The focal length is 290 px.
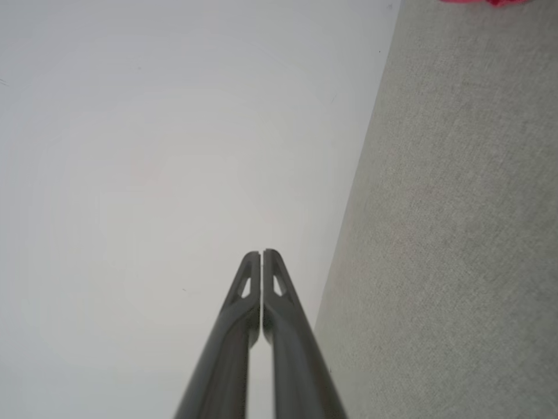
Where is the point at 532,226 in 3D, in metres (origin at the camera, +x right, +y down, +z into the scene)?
(0.127, 0.008, 0.150)

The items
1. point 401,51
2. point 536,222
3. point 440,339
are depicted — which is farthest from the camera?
point 401,51

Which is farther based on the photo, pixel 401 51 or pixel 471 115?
pixel 401 51

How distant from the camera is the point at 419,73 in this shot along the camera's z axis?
10.37 inches

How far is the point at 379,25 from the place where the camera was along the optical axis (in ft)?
1.631

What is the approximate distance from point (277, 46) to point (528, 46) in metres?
0.393

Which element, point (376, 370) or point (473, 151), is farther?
point (376, 370)

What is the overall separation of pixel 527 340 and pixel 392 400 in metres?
0.169

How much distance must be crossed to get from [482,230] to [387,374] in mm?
181

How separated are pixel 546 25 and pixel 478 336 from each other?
0.569ft

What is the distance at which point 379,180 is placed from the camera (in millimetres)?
328

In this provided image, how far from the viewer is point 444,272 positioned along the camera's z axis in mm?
211

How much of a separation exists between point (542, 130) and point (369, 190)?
0.699 ft

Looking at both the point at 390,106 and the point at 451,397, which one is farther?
the point at 390,106

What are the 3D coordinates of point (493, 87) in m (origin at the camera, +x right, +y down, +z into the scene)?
(0.128, -0.073, 0.178)

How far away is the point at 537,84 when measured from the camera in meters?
0.150

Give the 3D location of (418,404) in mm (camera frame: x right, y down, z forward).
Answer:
(112, 157, 237)

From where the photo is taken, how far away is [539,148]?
0.487 ft

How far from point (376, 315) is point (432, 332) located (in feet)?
0.309

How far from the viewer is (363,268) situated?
1.180 feet

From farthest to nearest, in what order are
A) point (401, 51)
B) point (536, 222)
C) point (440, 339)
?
point (401, 51) > point (440, 339) > point (536, 222)

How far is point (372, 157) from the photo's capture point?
1.177ft

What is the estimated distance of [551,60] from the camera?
143 mm
